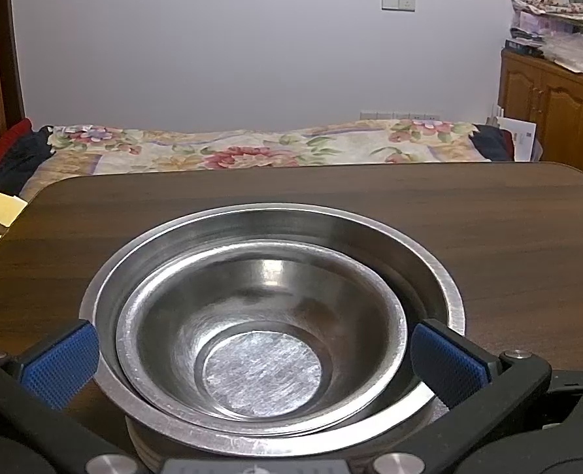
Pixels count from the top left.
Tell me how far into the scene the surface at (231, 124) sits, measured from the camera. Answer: Roughly 228.0 cm from the viewpoint.
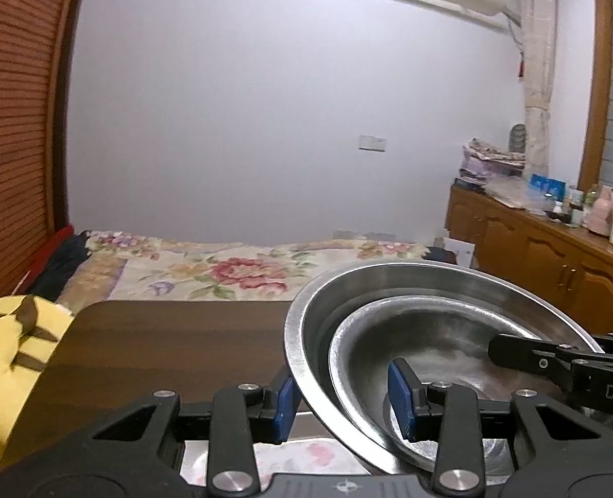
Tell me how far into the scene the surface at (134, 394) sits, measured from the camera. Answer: Roughly 32.2 cm from the viewpoint.
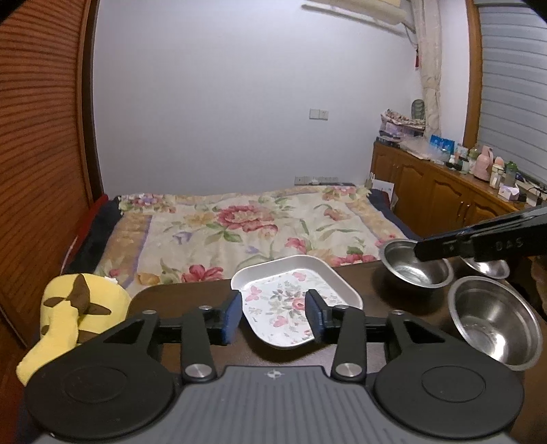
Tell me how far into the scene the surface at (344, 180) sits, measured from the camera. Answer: Roughly 229.6 cm from the viewpoint.
